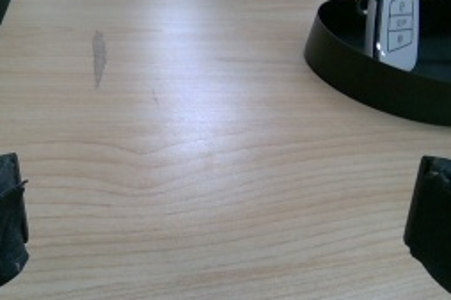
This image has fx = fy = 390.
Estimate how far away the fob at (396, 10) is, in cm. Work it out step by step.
Actual span ≈ 3.8 cm
Endpoints: (366, 10), (418, 10)
Span in pixels = 418 - 366 = 52 px
Distance from the camera = focal length * actual span / span in pixels = 390 * 3.8 / 52 = 28.5 cm
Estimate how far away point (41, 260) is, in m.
0.143
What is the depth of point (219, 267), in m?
0.148
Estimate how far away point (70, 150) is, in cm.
19.2
